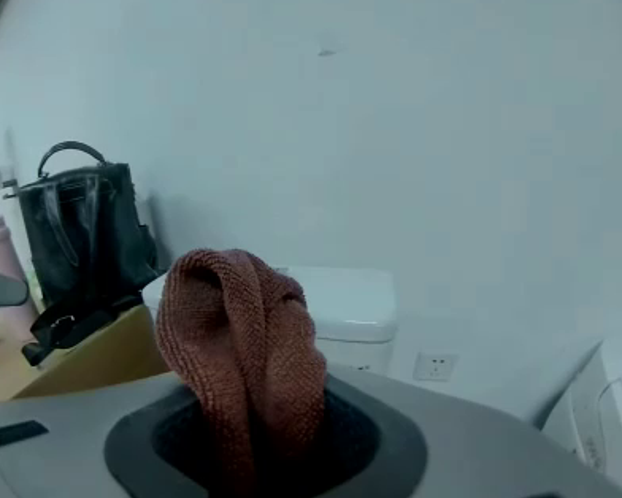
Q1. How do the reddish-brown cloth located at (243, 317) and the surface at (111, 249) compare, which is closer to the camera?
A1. reddish-brown cloth located at (243, 317)

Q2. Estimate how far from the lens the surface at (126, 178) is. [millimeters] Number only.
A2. 396

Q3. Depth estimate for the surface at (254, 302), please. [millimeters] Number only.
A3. 78

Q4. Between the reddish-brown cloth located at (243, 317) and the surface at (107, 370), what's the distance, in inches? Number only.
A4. 18.4

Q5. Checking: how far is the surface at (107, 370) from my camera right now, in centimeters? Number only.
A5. 31.9

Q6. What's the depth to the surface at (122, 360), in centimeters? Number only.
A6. 35.6

